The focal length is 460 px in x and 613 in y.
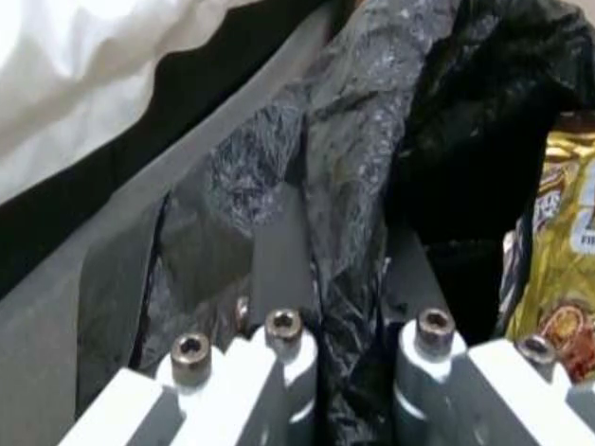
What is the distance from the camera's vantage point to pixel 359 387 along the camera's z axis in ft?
0.319

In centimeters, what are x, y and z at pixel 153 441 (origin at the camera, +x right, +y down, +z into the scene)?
(-2.5, 2.8, 7.9)

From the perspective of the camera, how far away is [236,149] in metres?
0.148

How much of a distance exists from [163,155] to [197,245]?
484mm

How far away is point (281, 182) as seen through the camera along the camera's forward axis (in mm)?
139

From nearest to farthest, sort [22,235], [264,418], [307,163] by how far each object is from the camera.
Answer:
[264,418], [307,163], [22,235]

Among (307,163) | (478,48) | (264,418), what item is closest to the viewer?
(264,418)

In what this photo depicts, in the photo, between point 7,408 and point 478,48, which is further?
point 7,408

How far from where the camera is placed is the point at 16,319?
16.61 inches

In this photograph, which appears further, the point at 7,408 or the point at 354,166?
the point at 7,408

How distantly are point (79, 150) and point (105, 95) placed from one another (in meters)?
0.039

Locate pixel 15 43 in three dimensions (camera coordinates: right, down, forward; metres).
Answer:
(-0.173, -0.083, 0.277)

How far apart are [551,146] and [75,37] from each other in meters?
0.296

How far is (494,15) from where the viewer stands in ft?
0.509

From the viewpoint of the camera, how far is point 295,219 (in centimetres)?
12.4

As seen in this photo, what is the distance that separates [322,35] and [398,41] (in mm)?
967

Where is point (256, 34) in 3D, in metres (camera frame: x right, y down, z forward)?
(-0.069, -0.237, 0.771)

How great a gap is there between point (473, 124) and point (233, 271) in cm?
10.0

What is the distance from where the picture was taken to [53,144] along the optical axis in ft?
1.105

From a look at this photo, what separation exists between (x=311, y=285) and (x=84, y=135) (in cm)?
31.6

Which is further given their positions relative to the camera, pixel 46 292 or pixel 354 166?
pixel 46 292

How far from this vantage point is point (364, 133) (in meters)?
0.120

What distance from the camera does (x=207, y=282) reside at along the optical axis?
0.457ft
